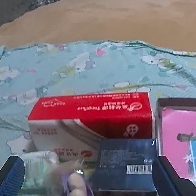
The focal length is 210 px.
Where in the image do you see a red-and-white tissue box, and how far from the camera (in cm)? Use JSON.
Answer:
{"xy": [94, 121], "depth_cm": 27.1}

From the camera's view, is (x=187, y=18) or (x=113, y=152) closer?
(x=113, y=152)

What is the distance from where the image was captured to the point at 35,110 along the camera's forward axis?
30.1 cm

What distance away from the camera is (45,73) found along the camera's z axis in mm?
550

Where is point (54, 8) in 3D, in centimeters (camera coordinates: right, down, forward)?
(-24.7, -52.1, 111.4)

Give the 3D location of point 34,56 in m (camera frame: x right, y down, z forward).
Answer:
(-0.203, -0.135, 0.635)

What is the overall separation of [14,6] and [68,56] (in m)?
0.825

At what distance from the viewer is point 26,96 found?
46.0 centimetres

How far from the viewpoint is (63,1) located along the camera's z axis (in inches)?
49.81

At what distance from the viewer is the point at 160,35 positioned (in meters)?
0.673

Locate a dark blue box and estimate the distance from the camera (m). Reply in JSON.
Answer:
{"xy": [125, 162], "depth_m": 0.234}

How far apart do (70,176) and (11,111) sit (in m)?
0.278

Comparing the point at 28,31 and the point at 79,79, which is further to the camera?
the point at 28,31

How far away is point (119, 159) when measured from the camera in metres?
0.239

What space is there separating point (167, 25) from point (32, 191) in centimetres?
74.1

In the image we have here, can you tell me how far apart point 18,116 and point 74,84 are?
15.6cm

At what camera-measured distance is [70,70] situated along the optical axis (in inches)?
21.19

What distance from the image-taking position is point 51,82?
0.511 m

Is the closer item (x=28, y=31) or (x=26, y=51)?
(x=26, y=51)
